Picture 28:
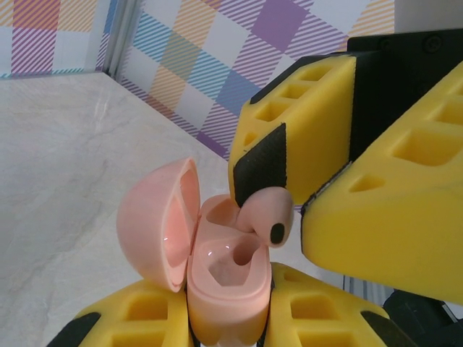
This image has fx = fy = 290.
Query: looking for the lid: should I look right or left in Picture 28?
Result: Left
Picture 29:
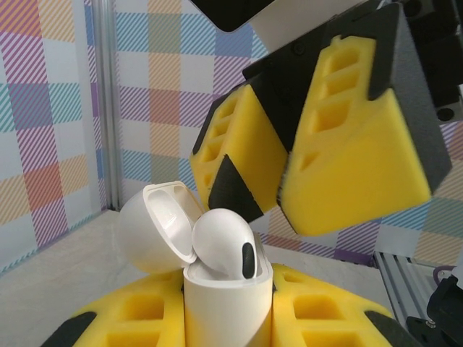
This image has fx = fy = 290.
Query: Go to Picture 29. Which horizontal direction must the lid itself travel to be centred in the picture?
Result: Right
